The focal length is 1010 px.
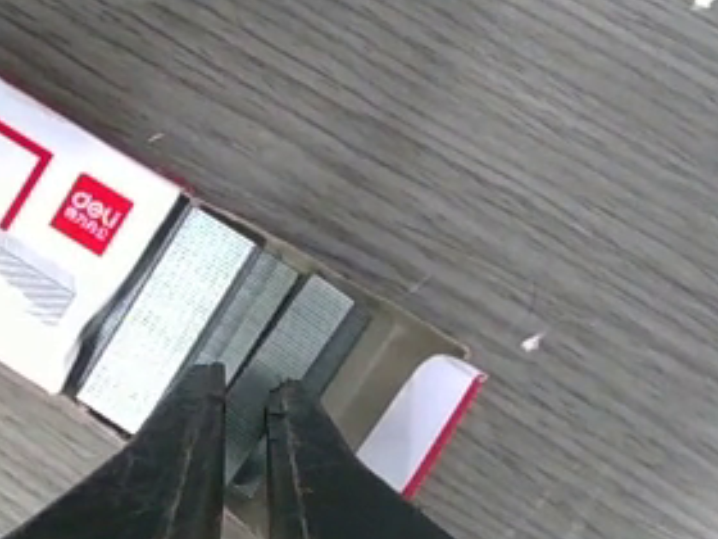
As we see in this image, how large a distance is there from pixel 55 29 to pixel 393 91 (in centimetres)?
5.8

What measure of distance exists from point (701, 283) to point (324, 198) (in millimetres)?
61

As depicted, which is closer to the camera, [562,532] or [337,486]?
[337,486]

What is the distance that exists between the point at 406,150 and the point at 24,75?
6.6 centimetres

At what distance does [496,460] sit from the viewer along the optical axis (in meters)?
0.162

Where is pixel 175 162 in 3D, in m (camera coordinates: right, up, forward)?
(-0.031, 0.018, 0.165)

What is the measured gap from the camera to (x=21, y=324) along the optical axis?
0.153 m

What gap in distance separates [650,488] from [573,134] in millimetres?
57

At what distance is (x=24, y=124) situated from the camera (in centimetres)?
15.4

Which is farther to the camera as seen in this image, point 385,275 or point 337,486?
point 385,275

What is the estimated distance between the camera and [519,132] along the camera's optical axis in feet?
0.540

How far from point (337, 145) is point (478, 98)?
2.4cm

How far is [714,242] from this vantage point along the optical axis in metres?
0.163

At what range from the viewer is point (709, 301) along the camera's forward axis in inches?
6.41

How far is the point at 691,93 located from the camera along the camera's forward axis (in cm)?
16.5

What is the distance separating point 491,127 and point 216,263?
0.049 meters

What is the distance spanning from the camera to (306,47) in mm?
166

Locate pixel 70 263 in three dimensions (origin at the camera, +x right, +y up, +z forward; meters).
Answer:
(-0.045, 0.001, 0.153)

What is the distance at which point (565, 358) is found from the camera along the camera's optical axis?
0.163 meters

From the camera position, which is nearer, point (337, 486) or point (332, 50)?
point (337, 486)

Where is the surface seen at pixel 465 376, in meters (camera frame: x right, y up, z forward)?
(0.016, -0.017, 0.159)
